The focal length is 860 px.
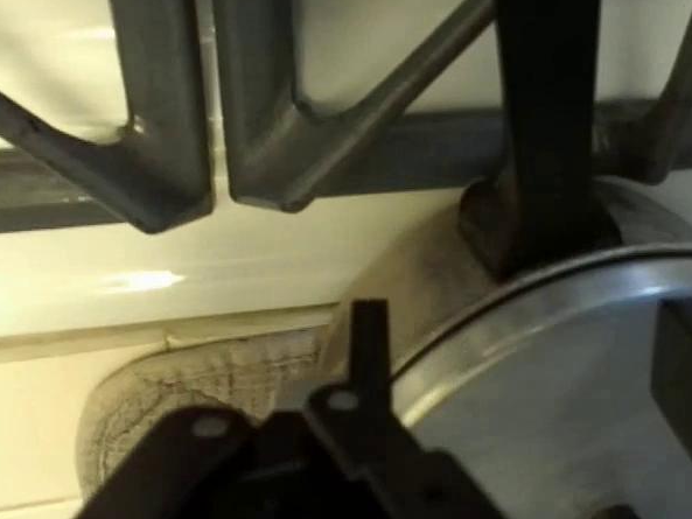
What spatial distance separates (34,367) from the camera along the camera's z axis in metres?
0.262

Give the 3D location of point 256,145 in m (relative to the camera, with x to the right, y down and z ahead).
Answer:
(-0.023, -0.029, 0.219)

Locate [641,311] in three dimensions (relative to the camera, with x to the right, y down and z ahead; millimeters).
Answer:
(62, 11, 177)

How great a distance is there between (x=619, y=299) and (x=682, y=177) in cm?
9.9

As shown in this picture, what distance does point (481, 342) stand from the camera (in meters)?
0.180

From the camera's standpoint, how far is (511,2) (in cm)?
15.3

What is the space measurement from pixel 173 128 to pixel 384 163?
0.188 feet

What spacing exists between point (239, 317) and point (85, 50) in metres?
0.090

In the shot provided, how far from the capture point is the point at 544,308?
0.583 feet

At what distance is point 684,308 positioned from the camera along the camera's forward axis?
15.8cm

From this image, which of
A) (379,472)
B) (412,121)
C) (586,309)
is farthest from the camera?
(412,121)

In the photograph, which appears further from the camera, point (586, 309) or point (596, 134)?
point (596, 134)

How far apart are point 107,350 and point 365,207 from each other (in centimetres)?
9.0

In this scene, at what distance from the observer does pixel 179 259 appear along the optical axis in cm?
24.7

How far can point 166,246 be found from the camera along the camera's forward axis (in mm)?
243

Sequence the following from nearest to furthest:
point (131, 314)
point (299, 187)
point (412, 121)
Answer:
point (299, 187) → point (412, 121) → point (131, 314)

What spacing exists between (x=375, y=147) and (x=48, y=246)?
0.306 ft

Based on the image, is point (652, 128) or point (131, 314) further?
point (131, 314)

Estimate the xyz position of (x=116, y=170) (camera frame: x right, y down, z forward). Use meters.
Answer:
(-0.053, -0.021, 0.201)

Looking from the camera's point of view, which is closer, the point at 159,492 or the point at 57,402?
the point at 159,492

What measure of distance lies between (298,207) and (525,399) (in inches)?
2.83

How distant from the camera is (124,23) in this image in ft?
0.637

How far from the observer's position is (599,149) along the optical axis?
0.239 m
